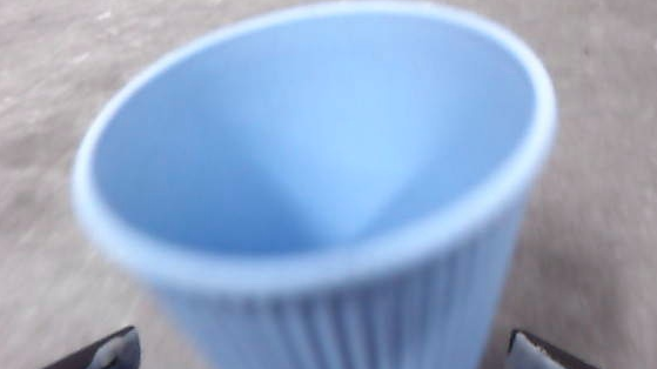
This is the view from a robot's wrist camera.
[request] The cup: still ahead of the fingertips after they advance 5 centimeters in the direction they face?
a: Yes
b: No
[reply] b
[request] Sideways and up-down adjustment to point the claw at the cup?
a: left 0.4 centimeters; down 3.6 centimeters
b: left 0.4 centimeters; up 3.6 centimeters
[reply] b
